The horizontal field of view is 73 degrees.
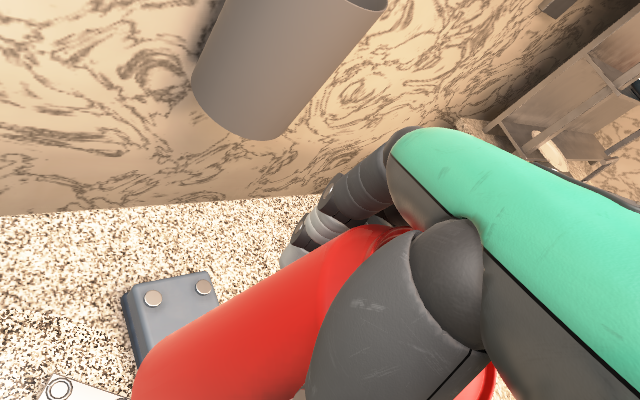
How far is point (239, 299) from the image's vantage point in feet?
0.700

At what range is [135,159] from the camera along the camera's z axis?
1.468m

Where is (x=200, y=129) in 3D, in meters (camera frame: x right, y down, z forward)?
(-0.409, -0.241, 1.471)

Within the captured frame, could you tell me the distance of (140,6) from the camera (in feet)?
3.232

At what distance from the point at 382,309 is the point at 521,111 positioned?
2.206 m

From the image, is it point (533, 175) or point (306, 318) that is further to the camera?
point (306, 318)

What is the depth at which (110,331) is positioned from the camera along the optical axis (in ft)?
2.327

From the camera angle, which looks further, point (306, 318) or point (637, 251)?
point (306, 318)

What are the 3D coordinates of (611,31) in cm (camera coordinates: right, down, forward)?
(115.3, -66.6, 169.9)

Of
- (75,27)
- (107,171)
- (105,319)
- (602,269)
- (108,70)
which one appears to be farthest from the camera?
(107,171)

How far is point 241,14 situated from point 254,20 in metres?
0.041

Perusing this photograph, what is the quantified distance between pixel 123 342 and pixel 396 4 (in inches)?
46.64

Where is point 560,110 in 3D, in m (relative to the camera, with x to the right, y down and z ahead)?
(1.269, -0.472, 2.268)

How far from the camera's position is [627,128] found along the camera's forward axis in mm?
3553

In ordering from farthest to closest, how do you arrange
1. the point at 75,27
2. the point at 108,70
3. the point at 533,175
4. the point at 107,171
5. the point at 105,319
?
the point at 107,171, the point at 108,70, the point at 75,27, the point at 105,319, the point at 533,175

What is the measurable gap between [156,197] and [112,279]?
1038 millimetres

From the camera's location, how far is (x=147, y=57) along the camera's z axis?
1.118 metres

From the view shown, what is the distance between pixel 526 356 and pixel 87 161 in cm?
152.5

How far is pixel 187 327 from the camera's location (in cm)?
25.7

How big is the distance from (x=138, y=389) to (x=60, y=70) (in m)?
1.033

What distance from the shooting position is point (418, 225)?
0.122 m

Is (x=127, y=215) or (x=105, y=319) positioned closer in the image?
(x=105, y=319)

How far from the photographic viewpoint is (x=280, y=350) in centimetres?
16.1
